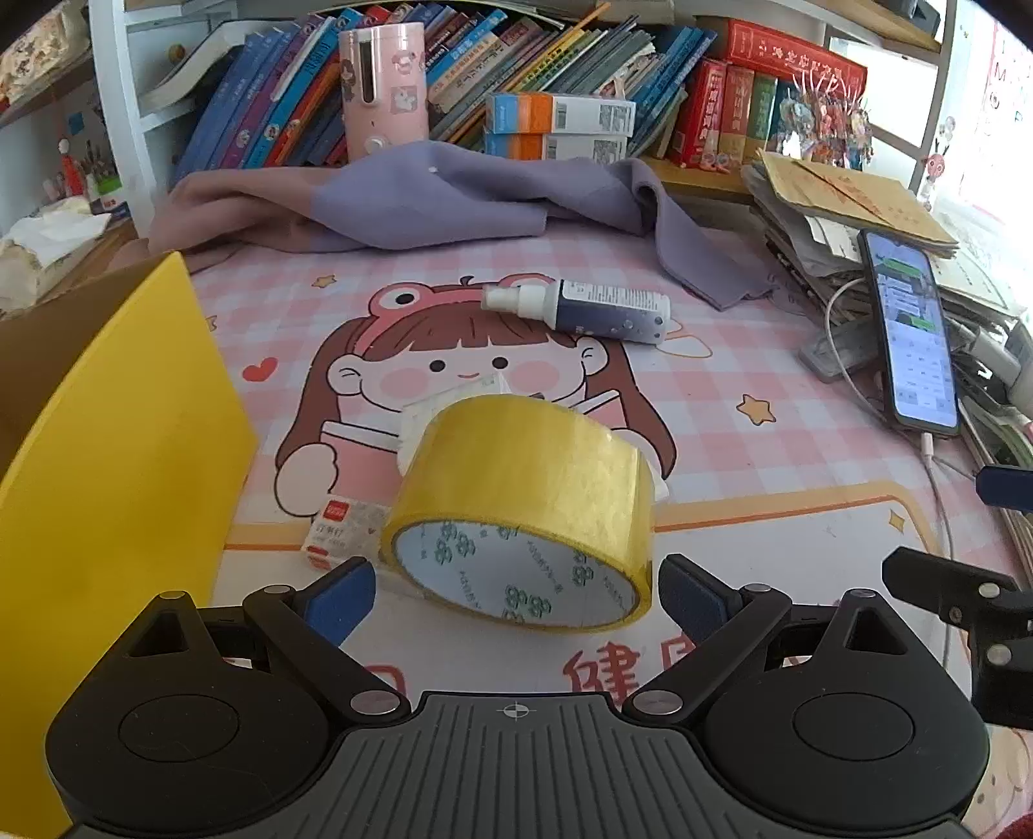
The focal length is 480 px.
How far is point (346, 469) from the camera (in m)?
0.228
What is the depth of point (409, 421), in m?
0.214
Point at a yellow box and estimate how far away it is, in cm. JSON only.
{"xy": [122, 452], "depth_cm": 12.4}
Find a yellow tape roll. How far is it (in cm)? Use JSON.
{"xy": [521, 509], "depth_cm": 12.1}
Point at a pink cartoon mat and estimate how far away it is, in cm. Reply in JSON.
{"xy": [742, 452], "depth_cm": 24.3}
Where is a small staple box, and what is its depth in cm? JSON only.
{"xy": [343, 525], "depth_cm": 18.9}
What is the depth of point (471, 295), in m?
0.332
